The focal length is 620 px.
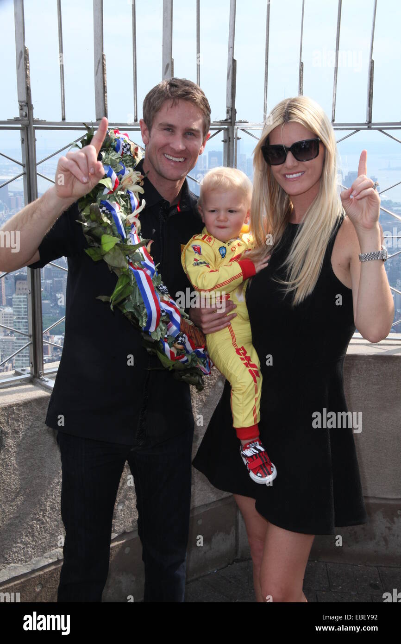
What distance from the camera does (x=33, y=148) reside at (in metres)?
3.32

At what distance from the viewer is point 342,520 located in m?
2.65

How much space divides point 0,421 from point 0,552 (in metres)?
0.69

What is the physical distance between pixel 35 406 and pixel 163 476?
0.92 metres

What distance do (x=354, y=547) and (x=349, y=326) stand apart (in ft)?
8.07

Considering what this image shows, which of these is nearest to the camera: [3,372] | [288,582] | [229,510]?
[288,582]

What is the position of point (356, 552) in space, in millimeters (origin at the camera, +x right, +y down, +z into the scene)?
(1098, 1619, 4375)

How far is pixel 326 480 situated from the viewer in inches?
101

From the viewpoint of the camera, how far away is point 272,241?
9.03ft

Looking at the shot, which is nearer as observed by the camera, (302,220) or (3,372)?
(302,220)

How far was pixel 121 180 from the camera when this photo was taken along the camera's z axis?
2607mm

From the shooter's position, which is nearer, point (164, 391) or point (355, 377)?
point (164, 391)

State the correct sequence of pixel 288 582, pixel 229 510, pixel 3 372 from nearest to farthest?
pixel 288 582
pixel 3 372
pixel 229 510

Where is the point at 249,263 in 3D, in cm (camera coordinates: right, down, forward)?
(22, -26, 276)

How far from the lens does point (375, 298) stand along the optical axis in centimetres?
230

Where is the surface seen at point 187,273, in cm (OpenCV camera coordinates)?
(-6, -22, 281)

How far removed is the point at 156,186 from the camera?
109 inches

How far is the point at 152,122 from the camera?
2779mm

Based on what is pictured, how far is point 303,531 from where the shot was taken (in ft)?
8.19

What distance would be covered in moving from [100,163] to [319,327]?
1069 mm

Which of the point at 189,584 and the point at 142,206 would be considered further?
the point at 189,584

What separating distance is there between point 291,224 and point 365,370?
1736 mm

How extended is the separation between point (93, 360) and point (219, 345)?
23.8 inches
